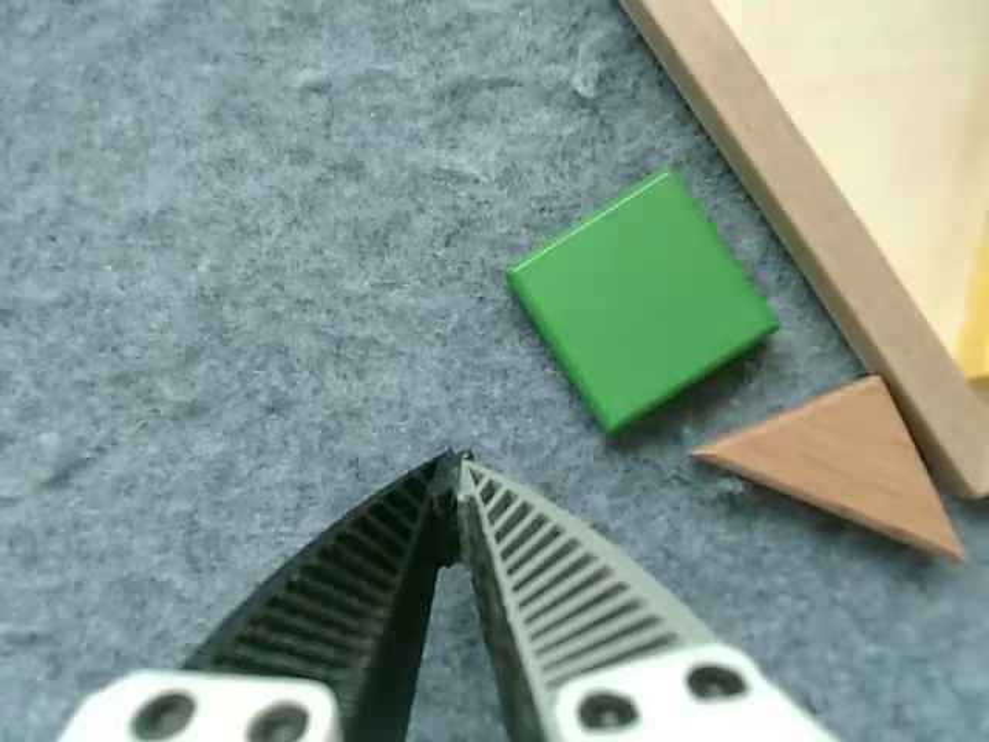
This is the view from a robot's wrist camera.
width of the green square: 35 millimetres
real distance the green square at [640, 296] to the small triangle at [842, 462]: 44 millimetres
the small triangle camera range: 117 millimetres
the green square depth value: 122 millimetres
